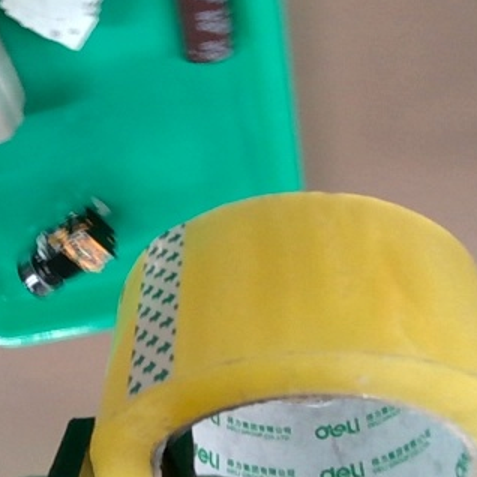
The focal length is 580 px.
Prompt: Judging by depth from the camera, is the green tray at (132, 120) farther or closer than the tape at (327, 315)?
Response: Farther.

Prompt: Is the width of the small connector at (69, 251) larger than 7 centimetres? (yes/no)
Response: No.

Prompt: Which horizontal direction in the frame leads the small connector at (69, 251) to the dark cylinder at (201, 8)?
Response: Right.

Prompt: Is the tape at (327, 315) farther from the camera or closer to it than the dark cylinder at (201, 8)?
Response: Closer.

